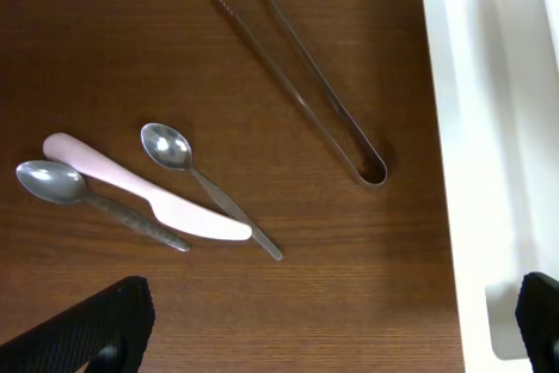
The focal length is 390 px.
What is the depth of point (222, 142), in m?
0.303
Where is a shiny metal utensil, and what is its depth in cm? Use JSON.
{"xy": [373, 179], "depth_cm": 29.9}
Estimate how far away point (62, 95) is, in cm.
30.8
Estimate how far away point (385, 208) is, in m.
0.295
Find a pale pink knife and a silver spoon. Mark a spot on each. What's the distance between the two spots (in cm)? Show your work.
Pale pink knife: at (178, 213), depth ≈ 28.7 cm
Silver spoon: at (165, 144), depth ≈ 28.2 cm
Difference in the image plane ≈ 5.2 cm
Depth difference = 28.7 - 28.2 = 0.5 cm
Straight-line distance = √(difference in the image plane² + depth difference²) = √(5.2² + 0.5²) = 5.2 cm
